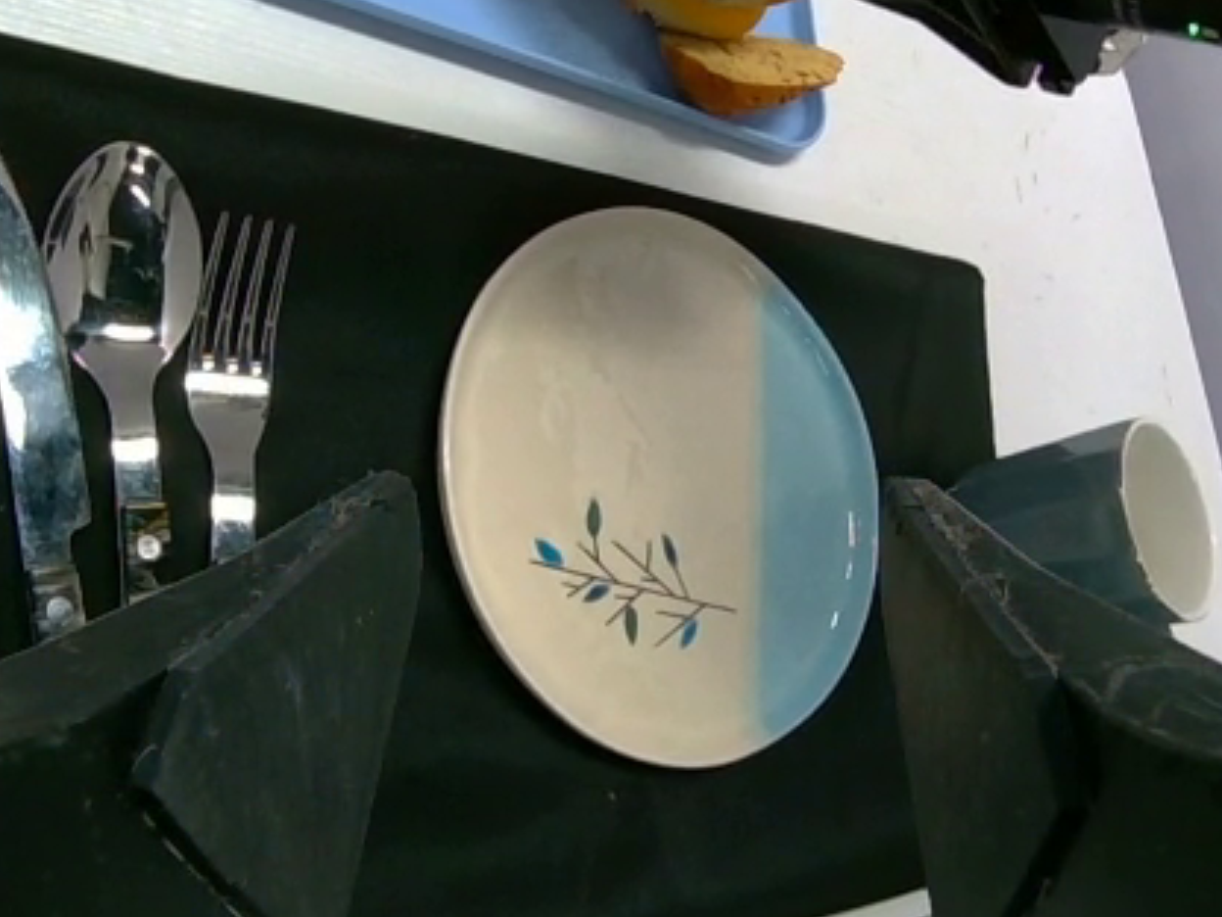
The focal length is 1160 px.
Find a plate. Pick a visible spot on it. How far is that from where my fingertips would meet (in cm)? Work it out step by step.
Where the fingertips would meet: at (643, 502), depth ≈ 14.9 cm
Plate: at (659, 477), depth ≈ 43.1 cm
Forward = object depth - fingertip depth = 43.1 - 14.9 = 28.2 cm
Right of the fingertips ≈ -0.4 cm
Down from the fingertips ≈ 2.2 cm
Straight-line distance = sqrt(forward^2 + right^2 + down^2) = sqrt(28.2^2 + (-0.4)^2 + 2.2^2) = 28.3 cm
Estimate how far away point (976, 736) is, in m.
0.099
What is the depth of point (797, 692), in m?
0.443
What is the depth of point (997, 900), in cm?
9.3
